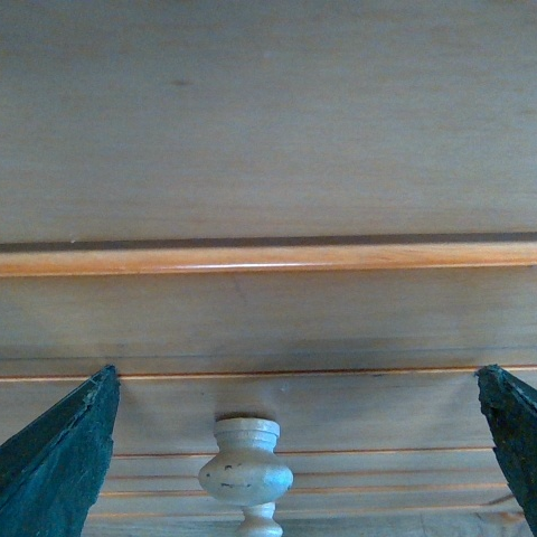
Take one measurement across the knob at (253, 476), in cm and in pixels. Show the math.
Actual size ~ 2.4 cm
Edges: (202, 466), (292, 485)
Size in pixels = sqrt((292 - 202)**2 + (485 - 466)**2) = 92 px
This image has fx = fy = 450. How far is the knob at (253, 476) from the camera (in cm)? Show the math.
Depth = focal length * actual size / size in pixels = 450 * 2.4 / 92 = 11.7 cm
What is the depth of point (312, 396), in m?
0.11
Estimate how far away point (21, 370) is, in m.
0.10
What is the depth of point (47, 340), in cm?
8.6
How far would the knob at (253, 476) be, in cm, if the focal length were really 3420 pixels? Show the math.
Depth = focal length * actual size / size in pixels = 3420 * 2.4 / 92 = 89.2 cm
